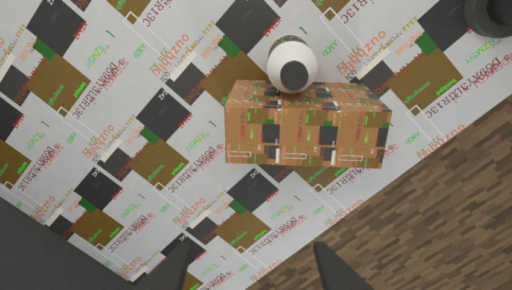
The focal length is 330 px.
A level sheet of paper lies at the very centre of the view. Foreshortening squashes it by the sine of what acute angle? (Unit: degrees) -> 66°
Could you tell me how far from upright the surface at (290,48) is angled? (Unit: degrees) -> 30°
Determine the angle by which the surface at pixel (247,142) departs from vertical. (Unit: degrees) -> 90°
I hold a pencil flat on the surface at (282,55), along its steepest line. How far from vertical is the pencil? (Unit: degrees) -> 30°
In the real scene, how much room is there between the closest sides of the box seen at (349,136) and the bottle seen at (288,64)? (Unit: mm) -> 8 mm
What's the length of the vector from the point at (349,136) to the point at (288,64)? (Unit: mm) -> 113 mm
